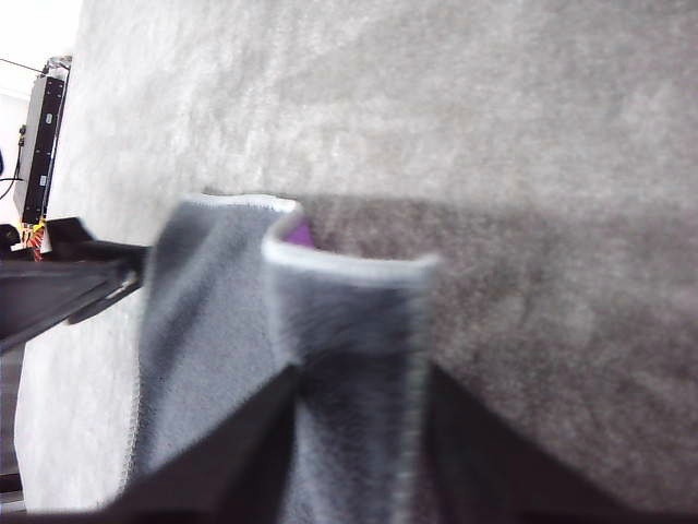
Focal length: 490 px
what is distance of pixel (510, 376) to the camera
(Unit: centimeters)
That's 11.7 cm.
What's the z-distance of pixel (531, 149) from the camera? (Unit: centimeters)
Maybe 12.1 cm.
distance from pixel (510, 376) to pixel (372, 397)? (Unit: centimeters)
Straight line: 3.4 cm.
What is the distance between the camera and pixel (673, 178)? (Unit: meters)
Around 0.096 m.
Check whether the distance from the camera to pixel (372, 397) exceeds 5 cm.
yes
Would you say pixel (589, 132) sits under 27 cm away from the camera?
yes
